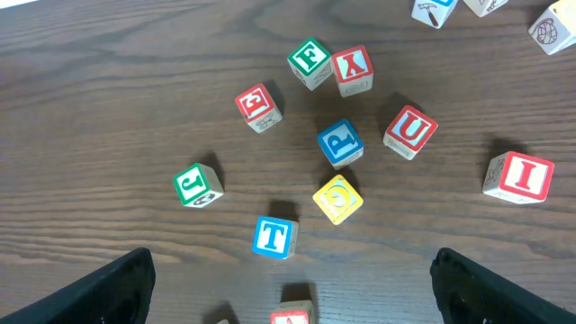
Looking at the yellow cube @ column 338, row 201 and the pale block @ column 427, row 13, the one closer to the robot's fingers is the yellow cube.
